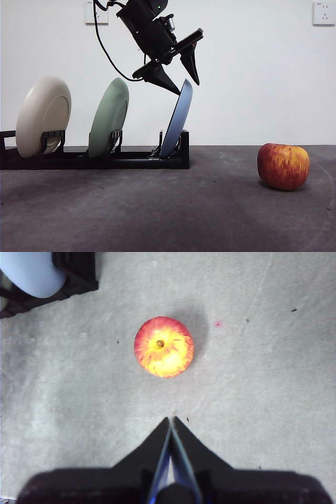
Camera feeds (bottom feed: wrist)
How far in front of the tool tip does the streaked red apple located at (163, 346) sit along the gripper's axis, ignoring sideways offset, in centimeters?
Approx. 15.5 cm.

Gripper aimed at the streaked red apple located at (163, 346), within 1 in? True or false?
True.

